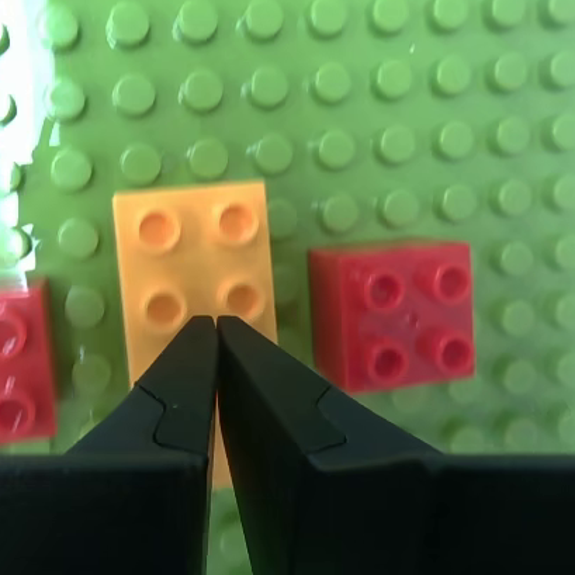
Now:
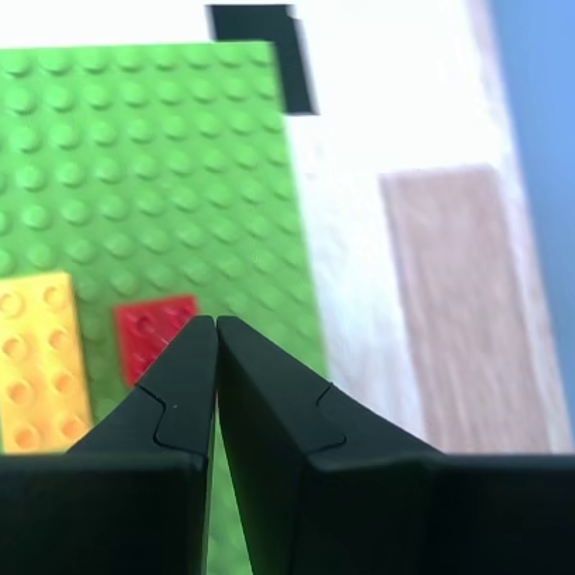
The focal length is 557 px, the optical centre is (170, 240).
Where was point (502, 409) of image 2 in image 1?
out of view
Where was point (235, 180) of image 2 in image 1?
[533, 50]
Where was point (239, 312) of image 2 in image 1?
[515, 275]
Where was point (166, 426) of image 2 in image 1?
on the gripper
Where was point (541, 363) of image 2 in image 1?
out of view
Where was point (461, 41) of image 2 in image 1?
out of view
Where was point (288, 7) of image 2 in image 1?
out of view
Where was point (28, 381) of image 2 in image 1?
hidden
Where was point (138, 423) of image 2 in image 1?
on the gripper
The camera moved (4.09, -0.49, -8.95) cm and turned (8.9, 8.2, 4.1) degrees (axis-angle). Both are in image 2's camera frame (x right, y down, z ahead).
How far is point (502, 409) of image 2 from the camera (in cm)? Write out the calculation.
Same point in image 1: out of view, so can't triangulate
Depth ≈ 28.2 cm
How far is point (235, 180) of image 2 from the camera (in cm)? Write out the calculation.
Same point in image 1: (533, 50)
Lens distortion: small
Corrected for the turn = (533, 50) rotated by (-8.9, -8.2, -4.1) degrees = (407, 133)
Parallax in x = 407 - 235 = 172 px
Pixels from centre = 407 - 170 = 237 px
Depth = (focal length * move right - pixels from centre * move ahead) / parallax = (557 * 4.09 - 237 * (-8.95)) / 172 = (2278.13 - (-2121.15)) / 172 = 4399.28 / 172 = 25.6 cm
